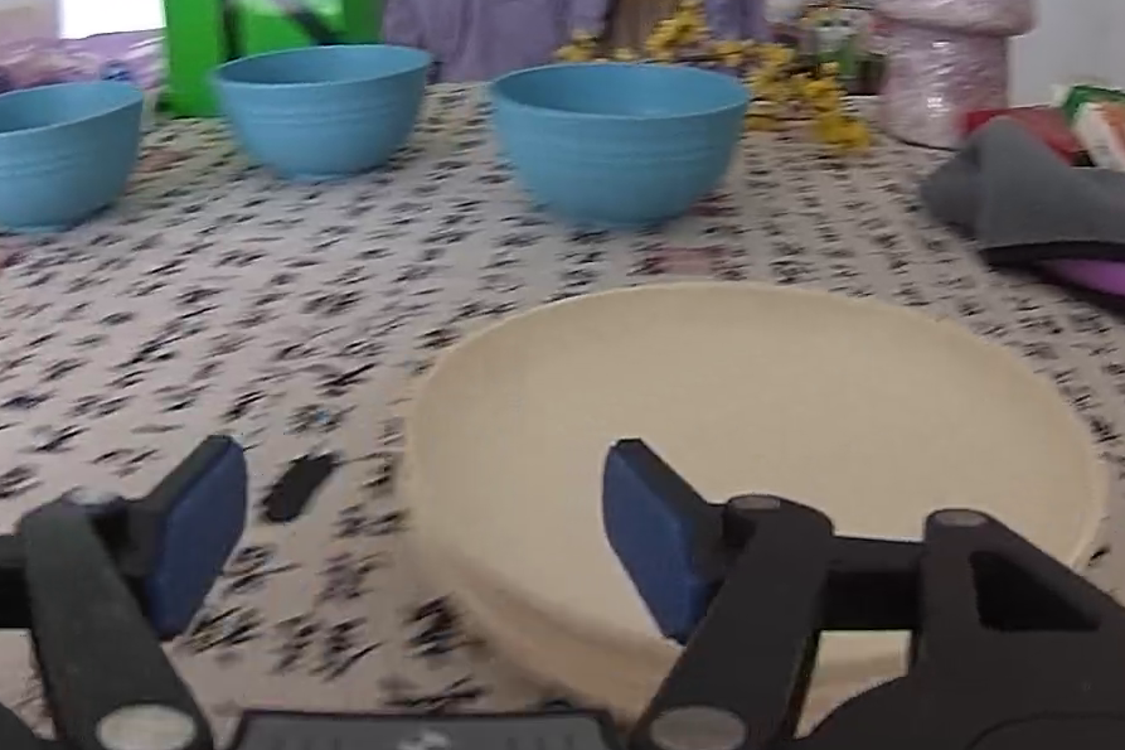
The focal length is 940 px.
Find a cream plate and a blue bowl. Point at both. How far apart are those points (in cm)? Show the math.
Cream plate: pixel (876, 415), depth ≈ 27.9 cm
Blue bowl: pixel (616, 148), depth ≈ 44.4 cm
Difference in the image plane ≈ 11.6 cm
Depth difference = 44.4 - 27.9 = 16.5 cm
Straight-line distance = √(difference in the image plane² + depth difference²) = √(11.6² + 16.5²) = 20.2 cm
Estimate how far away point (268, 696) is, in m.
0.21
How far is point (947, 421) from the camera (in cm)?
26.0
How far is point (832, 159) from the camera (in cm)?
59.9
